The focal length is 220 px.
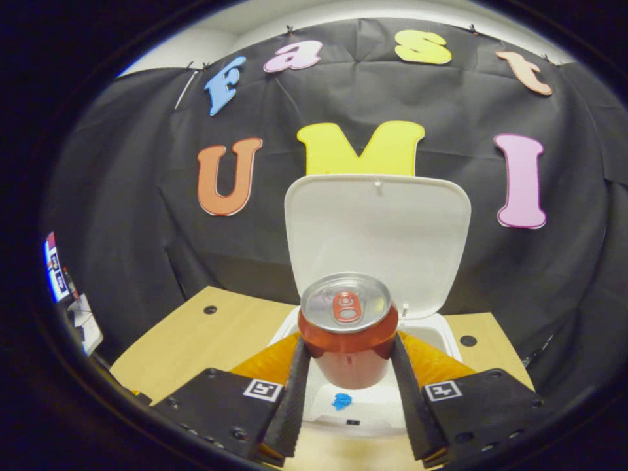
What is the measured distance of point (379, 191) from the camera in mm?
190

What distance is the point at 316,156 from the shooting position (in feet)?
1.831

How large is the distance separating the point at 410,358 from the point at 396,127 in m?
0.566

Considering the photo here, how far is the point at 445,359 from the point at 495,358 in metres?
0.547

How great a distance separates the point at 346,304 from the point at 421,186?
0.470 feet

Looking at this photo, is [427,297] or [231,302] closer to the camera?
[427,297]

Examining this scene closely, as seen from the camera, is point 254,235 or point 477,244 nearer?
point 477,244

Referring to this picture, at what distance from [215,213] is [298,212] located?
2.062ft

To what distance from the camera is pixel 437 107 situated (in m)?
0.391

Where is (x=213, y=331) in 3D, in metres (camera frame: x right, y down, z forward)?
(-0.354, 0.348, 0.565)

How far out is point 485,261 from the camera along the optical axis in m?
0.428

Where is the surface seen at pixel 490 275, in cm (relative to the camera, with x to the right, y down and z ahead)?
(50.3, 12.9, 43.2)

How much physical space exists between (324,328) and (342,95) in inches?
25.72

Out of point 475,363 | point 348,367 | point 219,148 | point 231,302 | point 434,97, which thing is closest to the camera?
point 348,367

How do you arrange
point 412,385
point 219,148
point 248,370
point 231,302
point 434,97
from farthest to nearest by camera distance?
1. point 231,302
2. point 219,148
3. point 434,97
4. point 248,370
5. point 412,385

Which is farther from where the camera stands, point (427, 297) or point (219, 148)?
point (219, 148)

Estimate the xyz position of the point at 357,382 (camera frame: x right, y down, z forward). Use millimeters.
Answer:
(25, 122, 115)

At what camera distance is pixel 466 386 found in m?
0.044

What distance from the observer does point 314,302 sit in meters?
0.115

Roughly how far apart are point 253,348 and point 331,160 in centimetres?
63.8

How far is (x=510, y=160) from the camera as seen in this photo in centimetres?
32.1

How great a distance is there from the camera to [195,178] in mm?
737

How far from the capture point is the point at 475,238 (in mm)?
425
